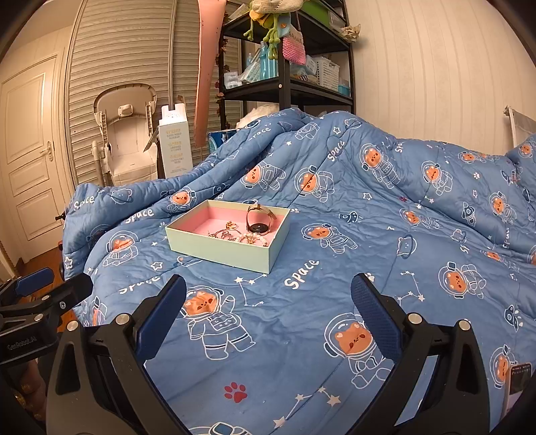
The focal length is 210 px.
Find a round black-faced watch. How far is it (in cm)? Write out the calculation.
Position in the image: (259, 228)
Endpoints: (253, 232), (264, 208)
Apparent size = sqrt((264 - 253)^2 + (232 - 208)^2) = 26 px
Real size: about 5.7 cm
Depth = focal length * real size / apparent size = 210 * 5.7 / 26 = 46.0 cm
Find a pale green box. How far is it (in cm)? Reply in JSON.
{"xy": [252, 257], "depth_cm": 30.2}
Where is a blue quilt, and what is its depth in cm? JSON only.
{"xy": [436, 221], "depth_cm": 40.3}
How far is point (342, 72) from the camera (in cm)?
116.6
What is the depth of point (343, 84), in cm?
112.7
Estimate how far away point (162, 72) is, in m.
1.182
